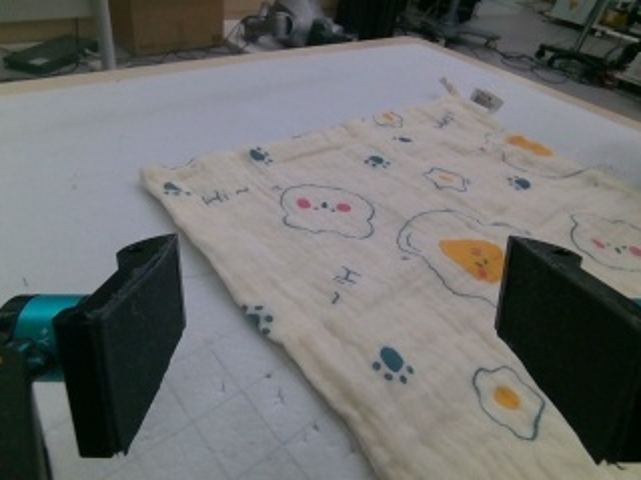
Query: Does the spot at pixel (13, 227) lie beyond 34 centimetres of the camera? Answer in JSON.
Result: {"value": false}
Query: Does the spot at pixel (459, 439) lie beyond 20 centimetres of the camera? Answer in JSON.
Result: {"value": false}
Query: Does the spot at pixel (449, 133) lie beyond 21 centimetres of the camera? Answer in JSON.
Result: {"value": true}
